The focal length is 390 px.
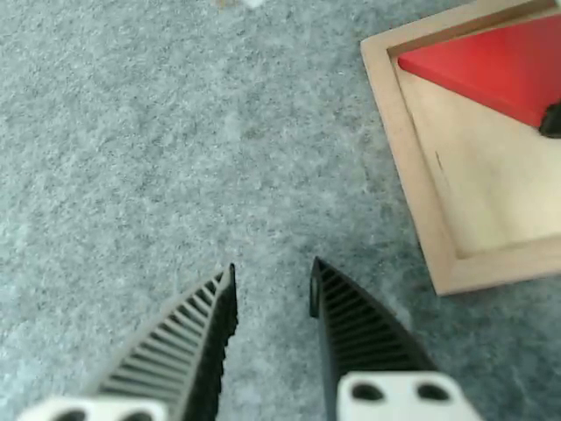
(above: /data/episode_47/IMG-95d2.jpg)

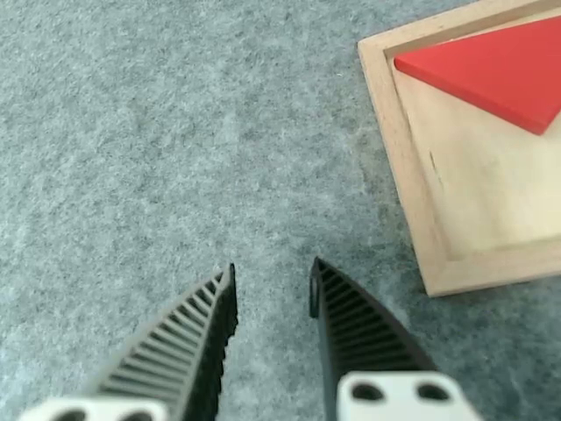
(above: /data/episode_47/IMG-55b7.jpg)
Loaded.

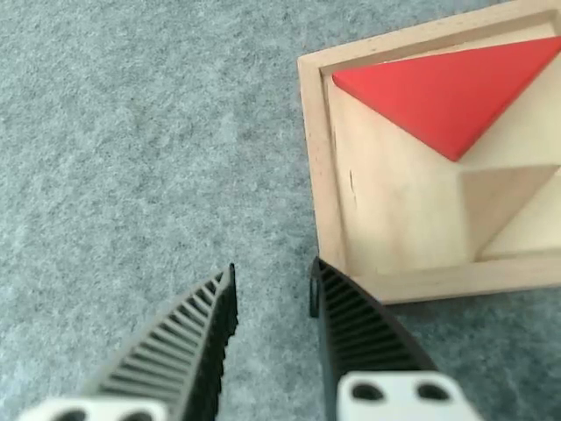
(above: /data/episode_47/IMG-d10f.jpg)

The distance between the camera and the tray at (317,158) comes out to 16.7 cm.
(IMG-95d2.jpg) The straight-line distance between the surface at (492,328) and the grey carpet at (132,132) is 18.9 cm.
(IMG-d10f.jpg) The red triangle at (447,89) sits 16.0 cm from the camera.
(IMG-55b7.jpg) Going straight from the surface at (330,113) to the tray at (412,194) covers 5.5 cm.
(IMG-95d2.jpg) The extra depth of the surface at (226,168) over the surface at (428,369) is 10.6 cm.
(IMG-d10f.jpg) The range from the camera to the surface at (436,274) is 14.0 cm.
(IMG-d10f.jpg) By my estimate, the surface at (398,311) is 14.6 cm from the camera.
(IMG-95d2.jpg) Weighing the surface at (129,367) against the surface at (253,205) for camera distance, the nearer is the surface at (129,367).
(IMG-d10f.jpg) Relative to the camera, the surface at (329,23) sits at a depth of 19.7 cm.
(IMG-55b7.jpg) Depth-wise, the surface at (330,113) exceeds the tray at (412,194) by 2.8 cm.
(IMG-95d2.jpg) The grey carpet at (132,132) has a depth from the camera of 21.3 cm.
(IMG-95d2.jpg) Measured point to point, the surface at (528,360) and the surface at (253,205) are 11.6 cm apart.
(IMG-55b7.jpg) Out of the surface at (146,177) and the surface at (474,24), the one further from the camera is the surface at (146,177).
